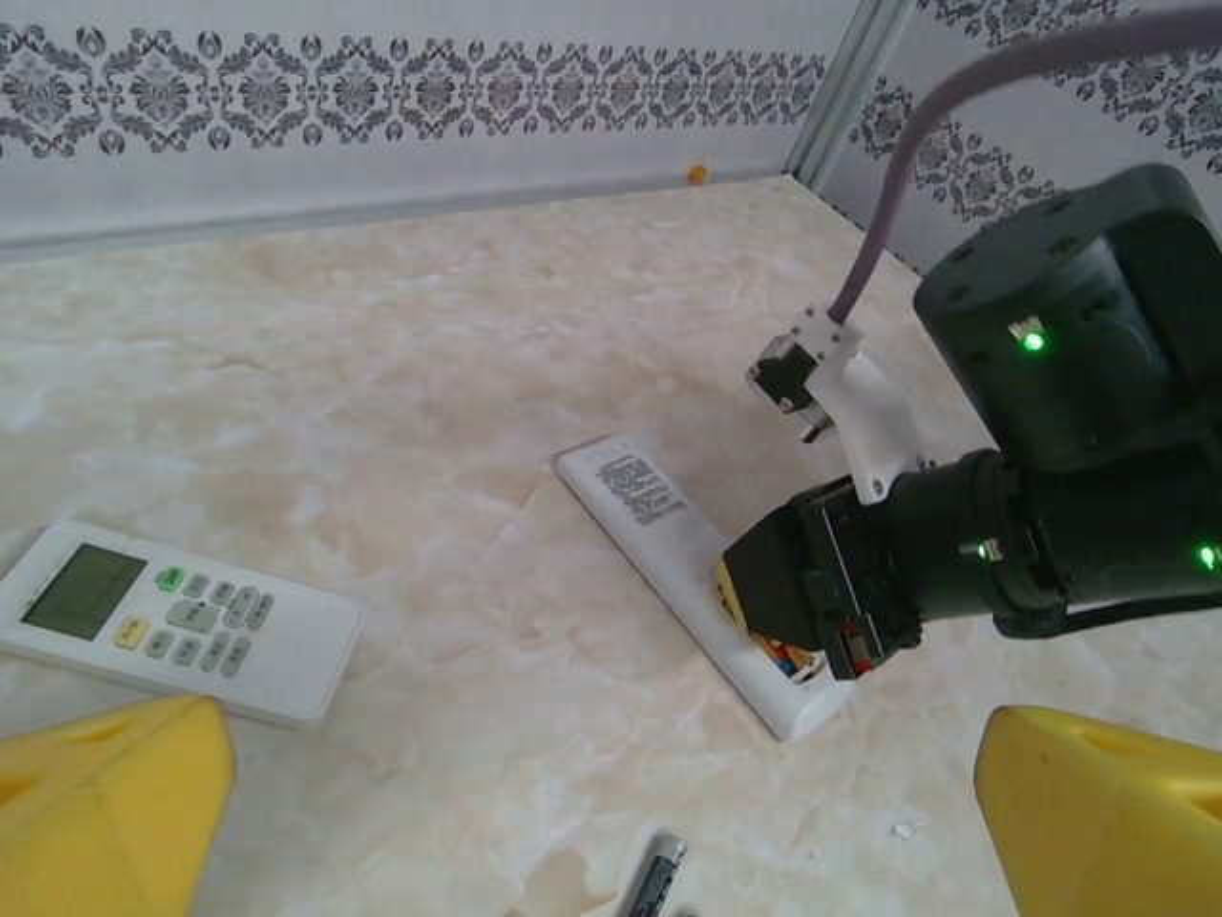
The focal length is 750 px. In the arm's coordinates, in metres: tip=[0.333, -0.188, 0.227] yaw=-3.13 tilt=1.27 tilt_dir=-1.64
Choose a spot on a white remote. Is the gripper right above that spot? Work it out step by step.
White remote: pixel (104, 602)
Spot straight below the gripper: below the image
Gap right in the image: about -0.145 m
Gap up in the image: about 0.124 m
Image right, in the arm's axes = (cos(yaw), sin(yaw)) = (cos(-3.13), sin(-3.13)) = (-1.000, -0.012)
Image up, in the arm's axes = (-sin(yaw), cos(yaw)) = (0.012, -1.000)
Move = gap right * image right + gap up * image up = -0.145 * (-1.000, -0.012) + 0.124 * (0.012, -1.000) = (0.146, -0.122) m
New position = tip + move = (0.333, -0.188) + (0.146, -0.122) = (0.479, -0.310) m
Length of the move = sqrt(0.146^2 + (-0.122)^2) = 0.190 m
Lined up (within 0.02 m)? 0.190 >= 0.02, so no
